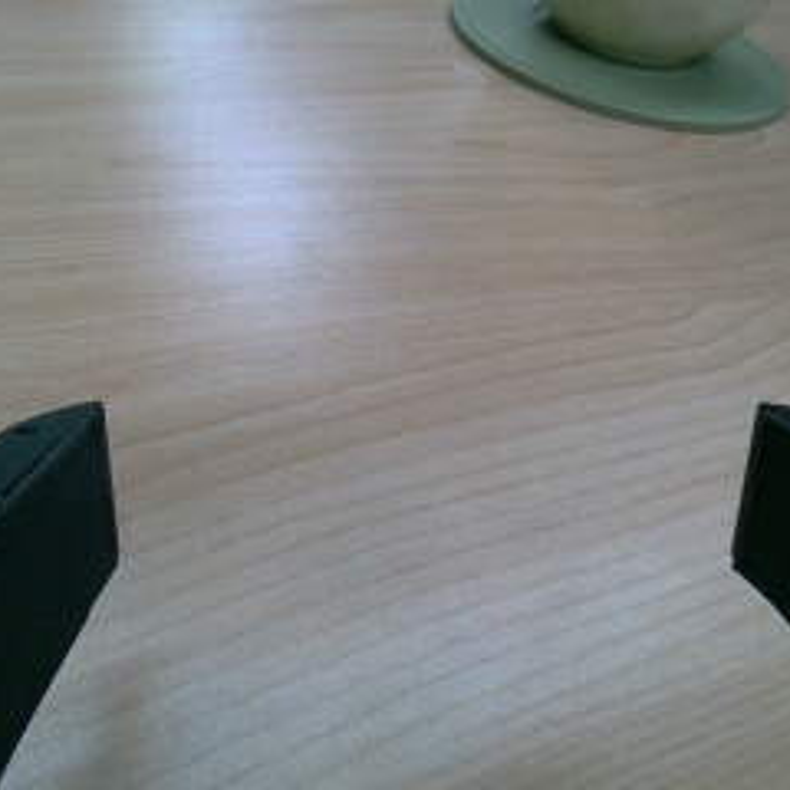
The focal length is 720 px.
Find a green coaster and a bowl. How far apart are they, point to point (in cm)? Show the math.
Green coaster: pixel (719, 93), depth ≈ 30.3 cm
Bowl: pixel (640, 31), depth ≈ 29.1 cm
Offset across the image ≈ 4.4 cm
Depth offset = 30.3 − 29.1 = 1.2 cm
Total distance = √(offset across the image² + depth offset²) = √(4.4² + 1.2²) = 4.6 cm
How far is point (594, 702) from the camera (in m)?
0.124
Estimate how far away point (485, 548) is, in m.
0.142
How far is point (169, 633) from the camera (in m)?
0.121
